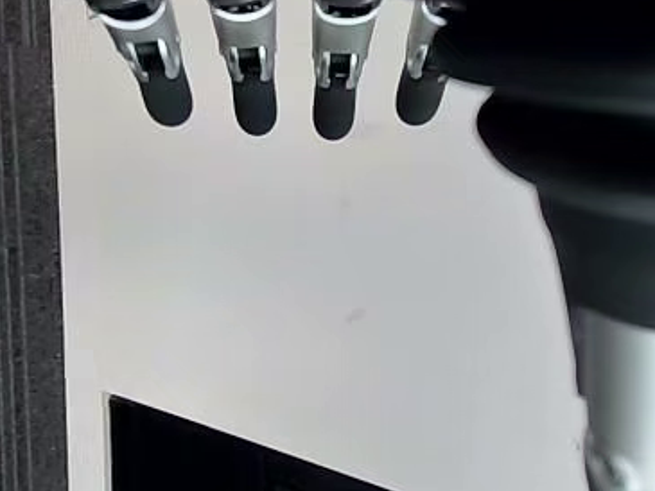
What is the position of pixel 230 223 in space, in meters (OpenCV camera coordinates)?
(-0.080, -0.019, 0.470)

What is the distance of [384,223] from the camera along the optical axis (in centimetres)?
36.0

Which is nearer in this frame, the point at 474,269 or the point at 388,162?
the point at 474,269

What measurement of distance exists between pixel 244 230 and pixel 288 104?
109 millimetres

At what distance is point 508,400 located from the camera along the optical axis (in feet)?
1.00

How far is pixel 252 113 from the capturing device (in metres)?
0.18

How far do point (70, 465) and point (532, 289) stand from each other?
635 millimetres

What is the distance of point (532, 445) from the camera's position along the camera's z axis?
0.30 m

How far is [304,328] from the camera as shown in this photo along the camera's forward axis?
1.359ft

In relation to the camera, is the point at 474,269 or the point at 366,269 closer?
the point at 474,269

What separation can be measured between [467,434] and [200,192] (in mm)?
304

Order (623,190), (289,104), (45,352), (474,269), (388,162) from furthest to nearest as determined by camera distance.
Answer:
(45,352) → (289,104) → (388,162) → (474,269) → (623,190)

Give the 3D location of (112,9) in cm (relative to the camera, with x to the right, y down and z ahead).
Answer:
(-4.7, -5.2, 12.3)

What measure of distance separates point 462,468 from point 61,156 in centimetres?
59.4

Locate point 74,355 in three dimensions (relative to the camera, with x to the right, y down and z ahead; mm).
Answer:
(-304, 133, 686)

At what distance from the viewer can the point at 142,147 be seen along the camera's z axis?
1.851 feet

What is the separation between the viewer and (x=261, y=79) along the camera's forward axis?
0.17 m

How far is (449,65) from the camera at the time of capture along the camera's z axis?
6.3 cm

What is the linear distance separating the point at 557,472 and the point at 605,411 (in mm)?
255

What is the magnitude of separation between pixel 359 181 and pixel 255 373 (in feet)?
0.61

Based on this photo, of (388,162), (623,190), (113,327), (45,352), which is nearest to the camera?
(623,190)

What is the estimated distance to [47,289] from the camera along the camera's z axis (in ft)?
2.25

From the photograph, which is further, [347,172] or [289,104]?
[289,104]
